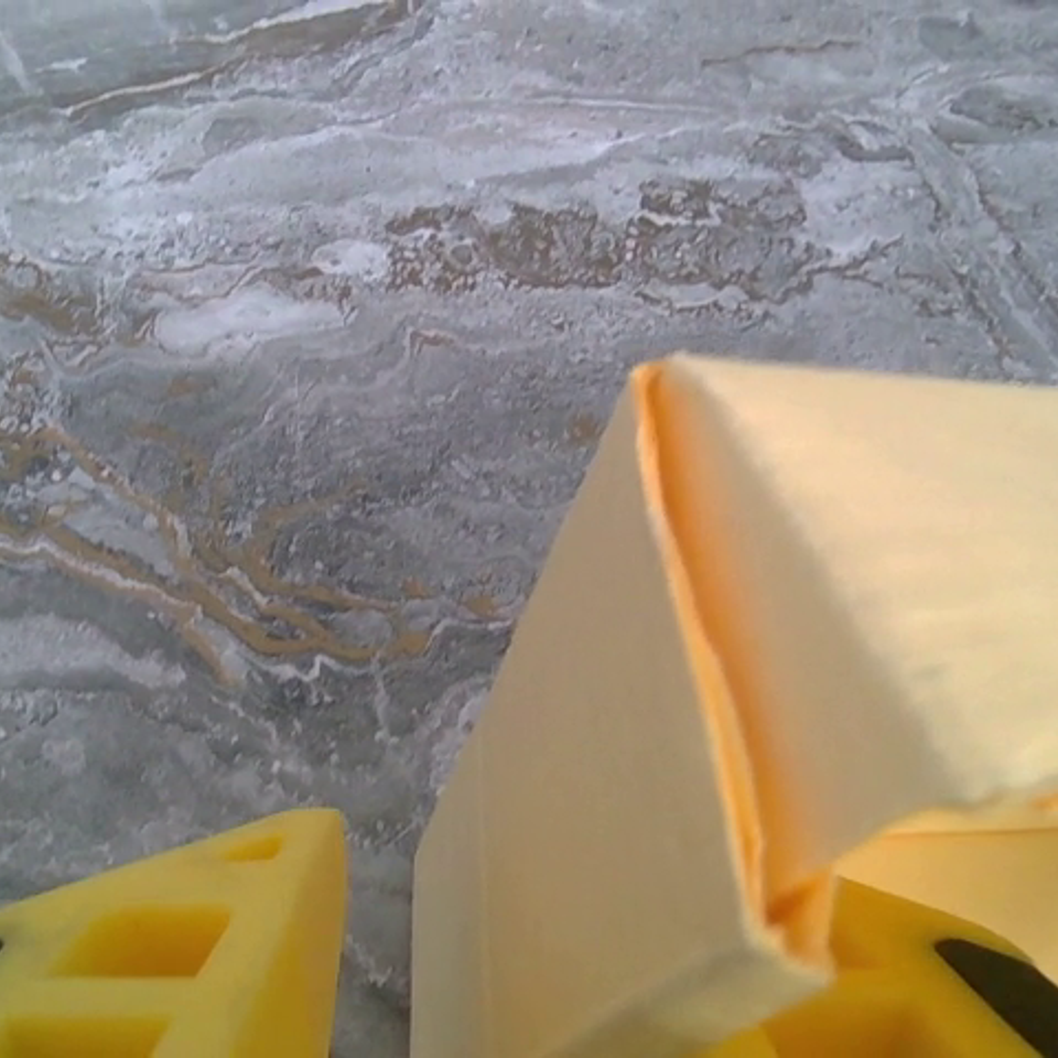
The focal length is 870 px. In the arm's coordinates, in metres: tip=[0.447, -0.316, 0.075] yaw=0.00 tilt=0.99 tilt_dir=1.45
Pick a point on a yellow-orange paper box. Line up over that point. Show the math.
Yellow-orange paper box: at (829, 638)
Going straight down, the gripper lands at: (463, 855)
Gap right in the image ≈ 0.010 m
Gap up in the image ≈ 0.002 m
Image right, in the arm's axes = (cos(yaw), sin(yaw)) = (cos(0.00), sin(0.00)) = (1.000, 0.000)
Image up, in the arm's axes = (-sin(yaw), cos(yaw)) = (0.000, 1.000)
Move = gap right × image right + gap up × image up = 0.010 × (1.000, 0.000) + 0.002 × (0.000, 1.000) = (0.010, 0.002) m
Goal = tip + move = (0.447, -0.316) + (0.010, 0.002) = (0.457, -0.314) m
Length of the move = √(0.010² + 0.002²) = 0.010 m
Already lined up (within 0.02 m)? 0.010 < 0.02, so yes
